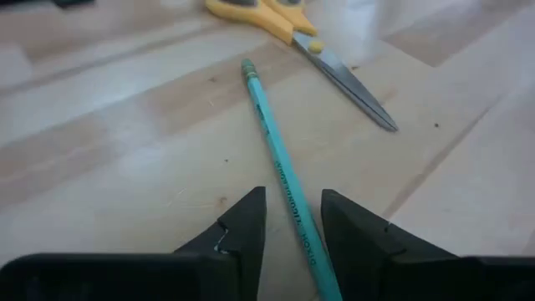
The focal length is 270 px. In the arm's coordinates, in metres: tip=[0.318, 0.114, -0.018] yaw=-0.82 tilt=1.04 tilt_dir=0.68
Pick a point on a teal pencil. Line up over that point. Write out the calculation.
Teal pencil: pixel (280, 167)
Where the gripper would land: (294, 198)
Error right in the image ≈ -0.007 m
Error up in the image ≈ 0.010 m
Image right, in the arm's axes = (cos(yaw), sin(yaw)) = (cos(-0.82), sin(-0.82)) = (0.682, -0.731)
Image up, in the arm's axes = (-sin(yaw), cos(yaw)) = (0.731, 0.682)
Move = error right · image right + error up · image up = -0.007 · (0.682, -0.731) + 0.010 · (0.731, 0.682) = (0.003, 0.012) m
Target = tip + move = (0.318, 0.114) + (0.003, 0.012) = (0.321, 0.126) m
Length of the move = √(0.003² + 0.012²) = 0.012 m
Lined up already (within 0.02 m)? 0.012 < 0.02, so yes
